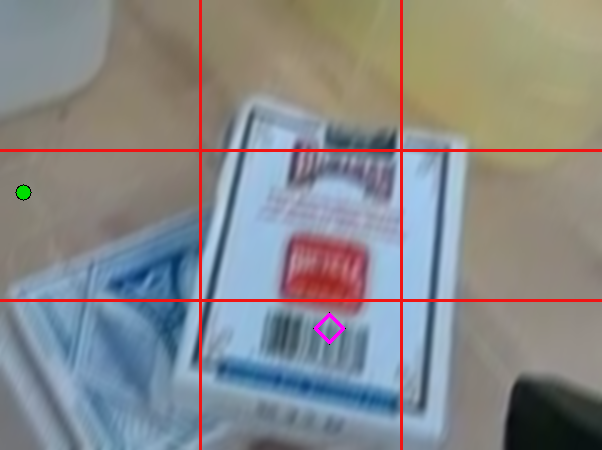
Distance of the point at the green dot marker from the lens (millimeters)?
315mm.
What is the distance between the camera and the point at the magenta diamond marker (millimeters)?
254mm.
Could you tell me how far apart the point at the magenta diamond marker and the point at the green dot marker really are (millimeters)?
119mm.
